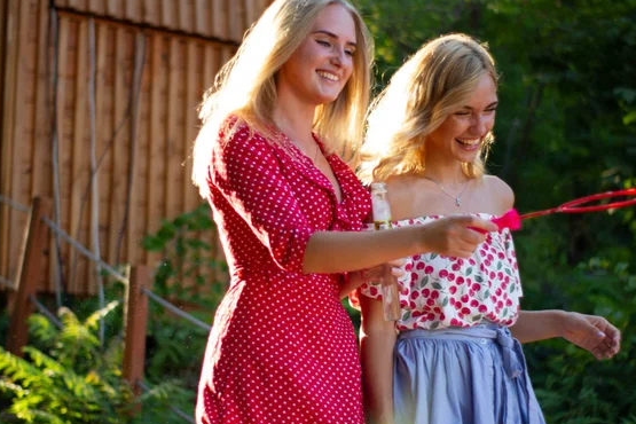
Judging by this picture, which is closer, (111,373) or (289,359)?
(289,359)

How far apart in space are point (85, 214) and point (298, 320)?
19.6ft

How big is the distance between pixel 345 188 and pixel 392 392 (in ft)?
1.79

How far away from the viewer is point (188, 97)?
345 inches

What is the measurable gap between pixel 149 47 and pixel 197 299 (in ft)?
7.11

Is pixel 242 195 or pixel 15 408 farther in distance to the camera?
pixel 15 408

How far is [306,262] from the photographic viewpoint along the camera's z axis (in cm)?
241

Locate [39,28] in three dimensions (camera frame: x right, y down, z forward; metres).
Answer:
(-2.04, -1.35, 8.16)

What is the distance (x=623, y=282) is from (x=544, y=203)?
590 cm

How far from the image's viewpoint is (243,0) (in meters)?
8.80

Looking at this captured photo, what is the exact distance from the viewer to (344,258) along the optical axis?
238 centimetres

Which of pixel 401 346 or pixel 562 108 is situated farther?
pixel 562 108

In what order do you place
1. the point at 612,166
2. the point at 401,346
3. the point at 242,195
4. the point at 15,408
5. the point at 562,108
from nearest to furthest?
the point at 242,195 < the point at 401,346 < the point at 15,408 < the point at 612,166 < the point at 562,108

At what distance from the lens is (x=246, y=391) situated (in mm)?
2528

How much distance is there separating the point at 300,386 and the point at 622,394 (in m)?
3.84

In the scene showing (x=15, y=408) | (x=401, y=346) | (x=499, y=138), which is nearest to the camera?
(x=401, y=346)

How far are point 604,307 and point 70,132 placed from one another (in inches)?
164

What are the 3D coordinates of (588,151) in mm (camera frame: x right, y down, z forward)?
(2370, -527, 9769)

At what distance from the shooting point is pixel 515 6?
39.1 feet

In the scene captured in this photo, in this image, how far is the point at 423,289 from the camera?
2.98m

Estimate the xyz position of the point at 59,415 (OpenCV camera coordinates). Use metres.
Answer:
(-1.29, 1.01, 5.54)

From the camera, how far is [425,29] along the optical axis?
490 inches

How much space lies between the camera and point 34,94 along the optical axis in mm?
8174
